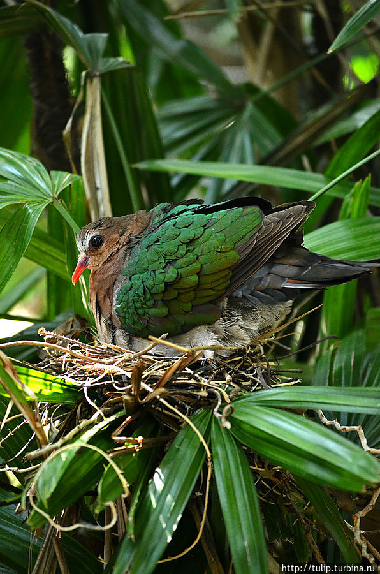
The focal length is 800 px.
range to the spot at (x=55, y=284):
0.682 m.
distance between the spot at (x=125, y=205) and the bird at pixel (x=202, y=273):
0.184 m.
further back: the nest at pixel (x=159, y=376) or the spot at (x=43, y=69):
The spot at (x=43, y=69).
